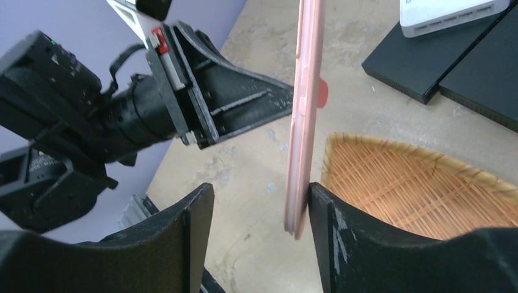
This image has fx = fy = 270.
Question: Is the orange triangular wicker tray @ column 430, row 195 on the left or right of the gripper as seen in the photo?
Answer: Right

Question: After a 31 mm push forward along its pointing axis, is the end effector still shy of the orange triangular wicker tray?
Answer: Yes

